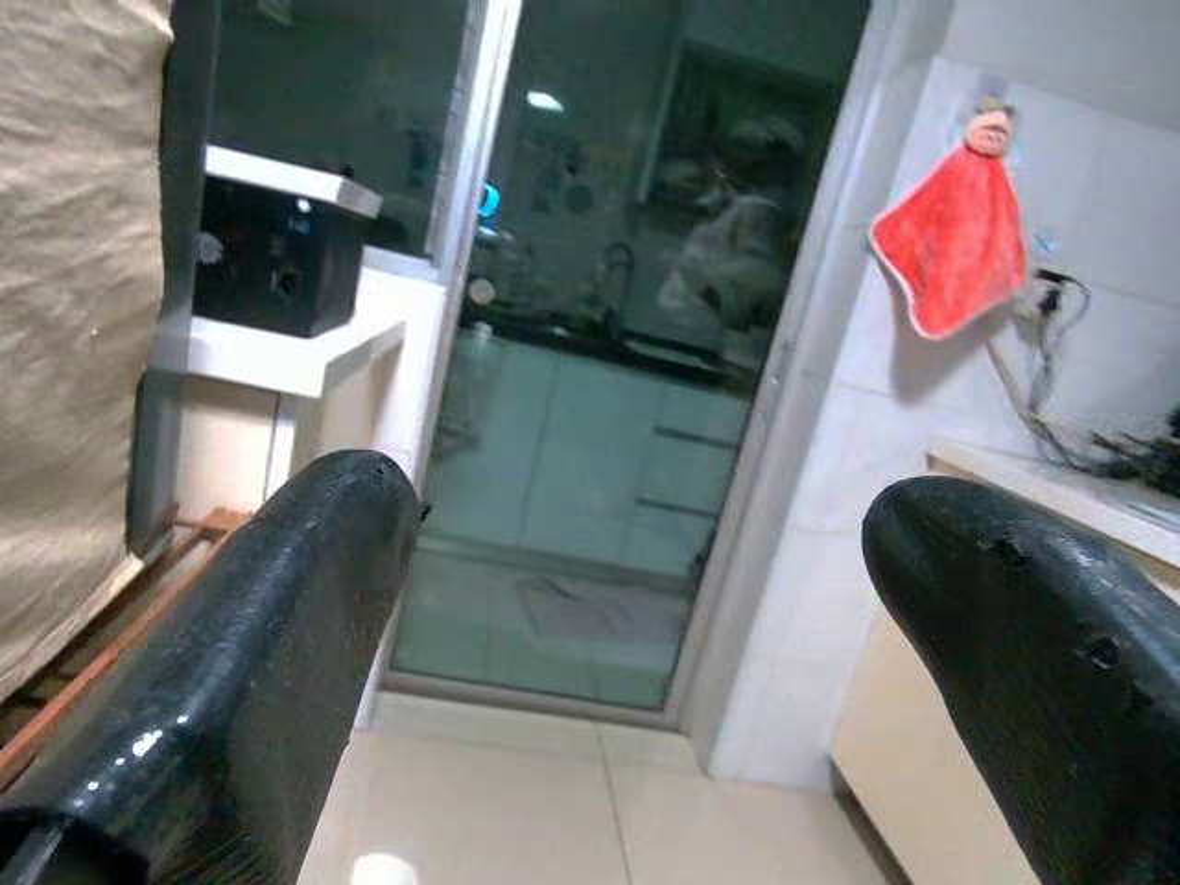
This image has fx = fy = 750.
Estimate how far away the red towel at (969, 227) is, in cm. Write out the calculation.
Physical size ~ 19.7 cm
Endpoints: (922, 182), (1023, 279)
Size in pixels = sqrt((1023 - 922)**2 + (279 - 182)**2) = 140 px
Depth = focal length * physical size / size in pixels = 750 * 19.7 / 140 = 105.5 cm
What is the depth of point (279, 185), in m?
0.681
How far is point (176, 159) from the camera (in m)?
0.453
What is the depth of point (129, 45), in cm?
38.0
